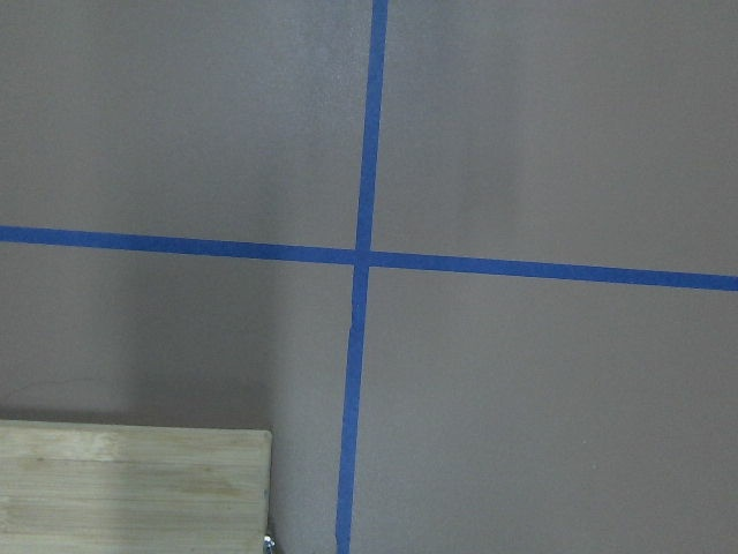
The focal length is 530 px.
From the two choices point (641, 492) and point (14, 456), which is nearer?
point (14, 456)

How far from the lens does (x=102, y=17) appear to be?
34.8 centimetres

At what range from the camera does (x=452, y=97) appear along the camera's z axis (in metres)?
0.358

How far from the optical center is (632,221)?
0.361 meters

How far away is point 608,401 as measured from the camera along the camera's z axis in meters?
0.357

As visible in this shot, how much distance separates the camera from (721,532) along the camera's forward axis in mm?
358

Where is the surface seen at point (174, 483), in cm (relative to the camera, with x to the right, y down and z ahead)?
(-11.9, 12.7, 32.5)

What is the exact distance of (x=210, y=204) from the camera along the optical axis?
13.73 inches

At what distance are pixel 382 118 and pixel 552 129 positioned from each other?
11.6 cm

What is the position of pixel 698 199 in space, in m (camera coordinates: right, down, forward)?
(0.224, -0.052, 0.363)

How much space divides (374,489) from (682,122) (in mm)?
323

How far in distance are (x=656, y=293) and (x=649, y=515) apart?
0.149 m

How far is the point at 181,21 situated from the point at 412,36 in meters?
0.153

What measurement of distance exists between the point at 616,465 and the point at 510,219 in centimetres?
17.9

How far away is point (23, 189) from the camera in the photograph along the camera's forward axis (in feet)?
1.128

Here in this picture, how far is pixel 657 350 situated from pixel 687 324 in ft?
0.089

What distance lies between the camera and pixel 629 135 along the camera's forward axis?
0.362m

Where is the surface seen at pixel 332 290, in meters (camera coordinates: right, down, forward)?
(-0.025, 0.010, 0.351)

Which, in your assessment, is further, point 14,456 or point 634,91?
point 634,91

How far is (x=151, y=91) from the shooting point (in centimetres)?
34.9
